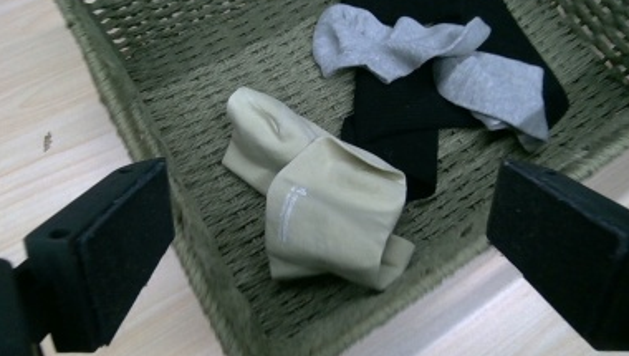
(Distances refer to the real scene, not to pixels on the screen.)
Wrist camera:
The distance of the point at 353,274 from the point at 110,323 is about 15.9 centimetres.
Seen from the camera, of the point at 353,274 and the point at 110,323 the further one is the point at 353,274.
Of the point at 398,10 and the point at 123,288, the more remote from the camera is the point at 398,10.
